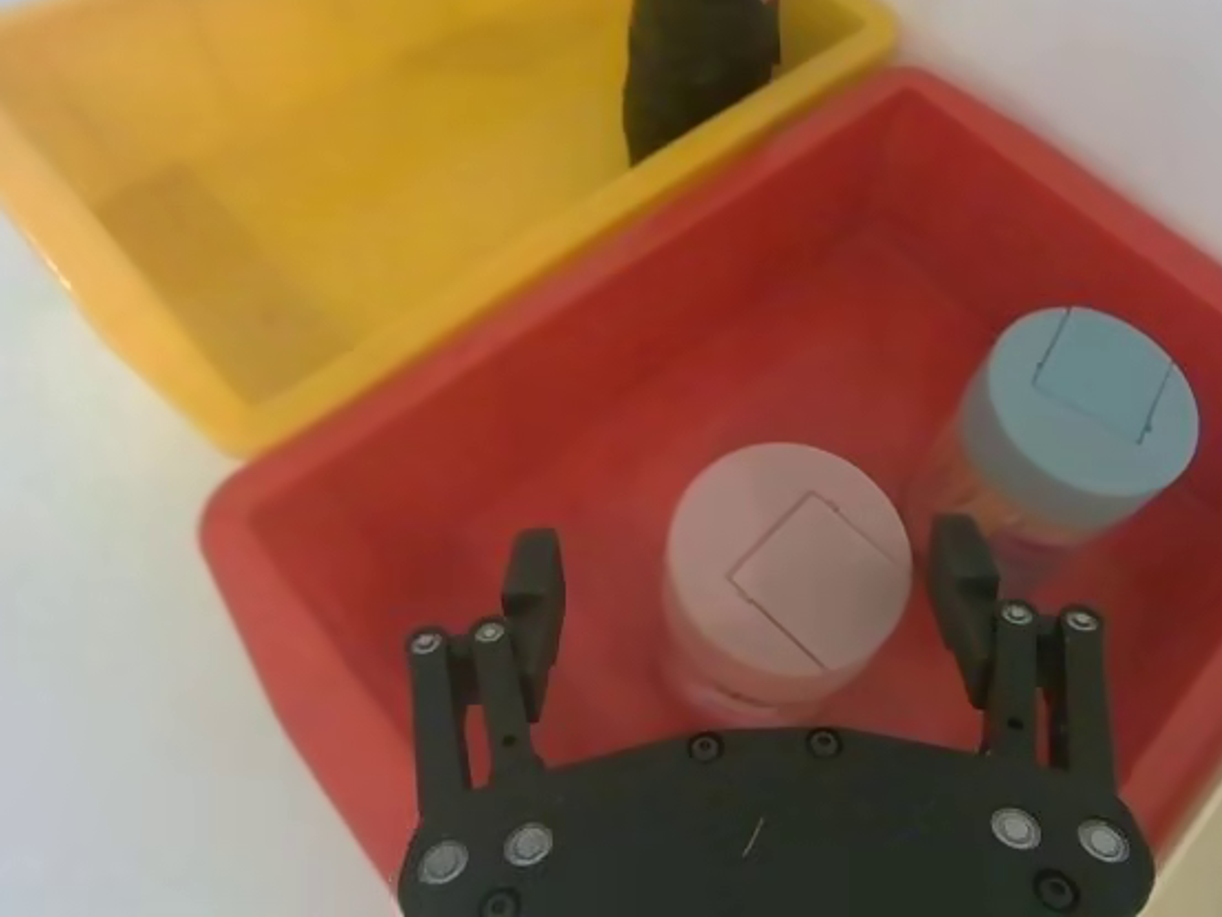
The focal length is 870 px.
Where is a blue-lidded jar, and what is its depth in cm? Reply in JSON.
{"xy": [1075, 409], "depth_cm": 19.5}
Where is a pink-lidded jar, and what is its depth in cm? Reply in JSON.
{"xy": [783, 560], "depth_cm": 17.3}
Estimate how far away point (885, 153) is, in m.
0.290
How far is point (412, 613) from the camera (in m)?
0.241
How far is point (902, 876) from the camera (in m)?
0.096
